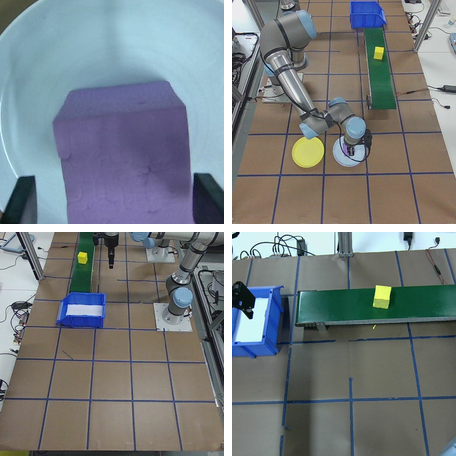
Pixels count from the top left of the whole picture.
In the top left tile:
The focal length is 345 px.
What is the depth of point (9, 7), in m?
0.210
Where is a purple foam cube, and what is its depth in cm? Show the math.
Location: (123, 162)
Edges: (61, 164), (189, 155)
Apparent size = √((189 - 61)² + (164 - 155)²) = 128 px
True size ≈ 5.8 cm
Depth = focal length · true size / apparent size = 345 · 5.8 / 128 = 15.6 cm
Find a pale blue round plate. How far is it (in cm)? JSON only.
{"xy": [34, 73], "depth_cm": 21.1}
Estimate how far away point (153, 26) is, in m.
0.202
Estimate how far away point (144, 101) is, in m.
0.167
